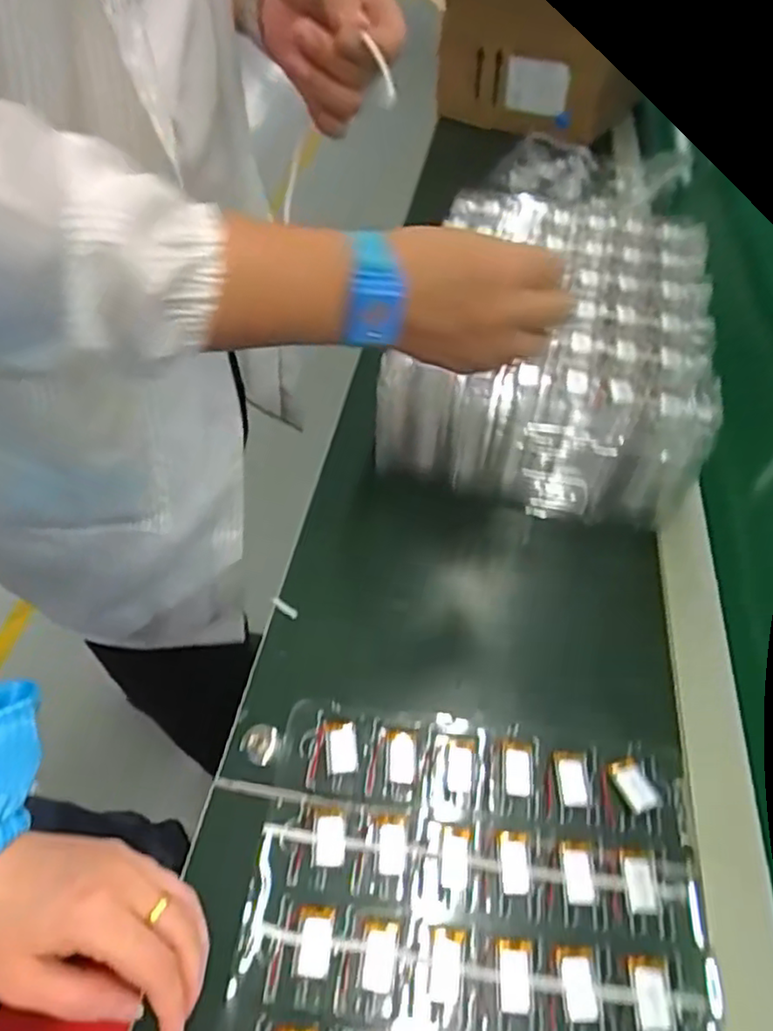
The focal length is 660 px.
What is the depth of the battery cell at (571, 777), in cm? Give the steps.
Edge pixels: (568, 753), (574, 808)
Actual size ≈ 3.5 cm
Apparent size = √((574 − 568)² + (808 − 753)²) = 55 px
Distance from the camera = focal length × actual size / apparent size = 660 × 3.5 / 55 = 42.0 cm
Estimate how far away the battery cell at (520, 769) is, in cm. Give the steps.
Edge pixels: (516, 742), (517, 798)
Actual size ≈ 3.6 cm
Apparent size = √((517 − 516)² + (798 − 742)²) = 56 px
Distance from the camera = focal length × actual size / apparent size = 660 × 3.6 / 56 = 42.4 cm
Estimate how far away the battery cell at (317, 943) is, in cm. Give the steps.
Edge pixels: (318, 906), (312, 979)
Actual size ≈ 4.0 cm
Apparent size = √((318 − 312)² + (979 − 906)²) = 73 px
Distance from the camera = focal length × actual size / apparent size = 660 × 4.0 / 73 = 36.2 cm
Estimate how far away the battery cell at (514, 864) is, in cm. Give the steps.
Edge pixels: (511, 833), (517, 896)
Actual size ≈ 3.7 cm
Apparent size = √((517 − 511)² + (896 − 833)²) = 63 px
Distance from the camera = focal length × actual size / apparent size = 660 × 3.7 / 63 = 38.8 cm
